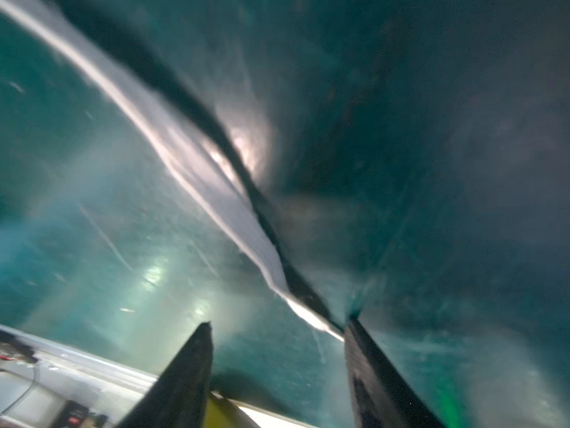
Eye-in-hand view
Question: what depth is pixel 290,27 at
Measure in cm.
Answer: About 4.1 cm.

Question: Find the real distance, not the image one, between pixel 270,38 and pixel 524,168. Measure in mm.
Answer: About 54 mm.

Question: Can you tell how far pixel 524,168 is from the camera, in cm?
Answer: About 4.8 cm.

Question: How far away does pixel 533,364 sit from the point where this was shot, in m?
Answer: About 0.087 m.

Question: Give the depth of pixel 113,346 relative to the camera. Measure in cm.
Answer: About 20.7 cm.

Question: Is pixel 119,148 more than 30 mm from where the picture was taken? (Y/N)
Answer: Y.

